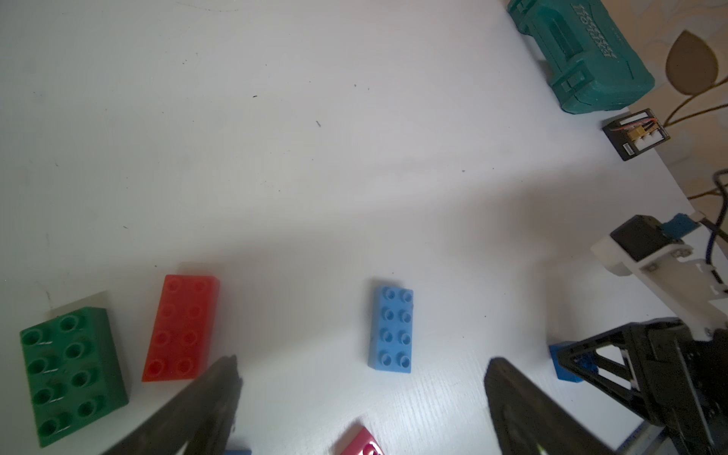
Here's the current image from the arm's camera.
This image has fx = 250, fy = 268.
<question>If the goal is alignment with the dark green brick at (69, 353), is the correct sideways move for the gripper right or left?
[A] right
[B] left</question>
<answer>B</answer>
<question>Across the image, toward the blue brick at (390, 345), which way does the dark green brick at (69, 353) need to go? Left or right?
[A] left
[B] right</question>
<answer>B</answer>
